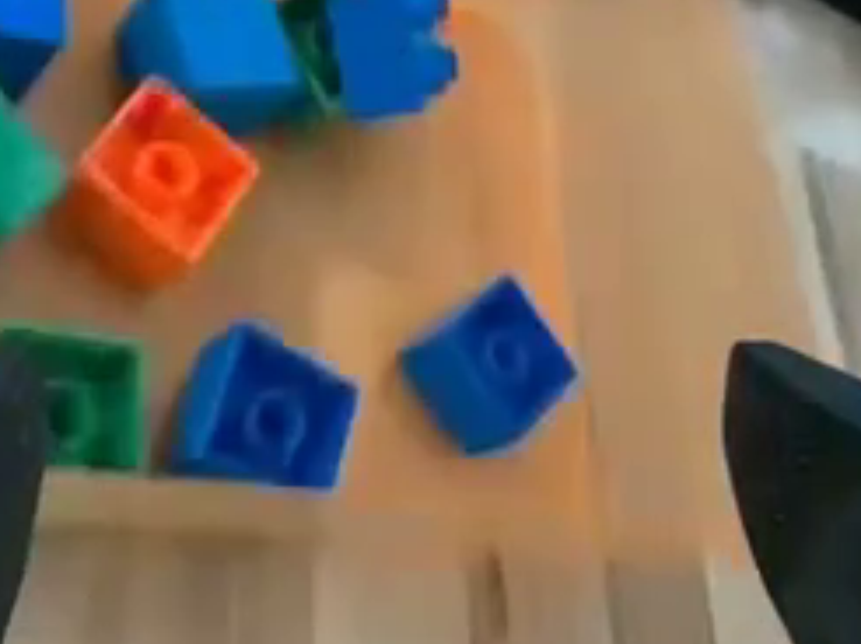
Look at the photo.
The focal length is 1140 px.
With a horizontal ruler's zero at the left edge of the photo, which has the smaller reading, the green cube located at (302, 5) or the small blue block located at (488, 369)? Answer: the green cube
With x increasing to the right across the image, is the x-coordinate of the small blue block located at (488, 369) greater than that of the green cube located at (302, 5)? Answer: yes
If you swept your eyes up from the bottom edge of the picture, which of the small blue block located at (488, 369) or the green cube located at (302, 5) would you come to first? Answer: the small blue block
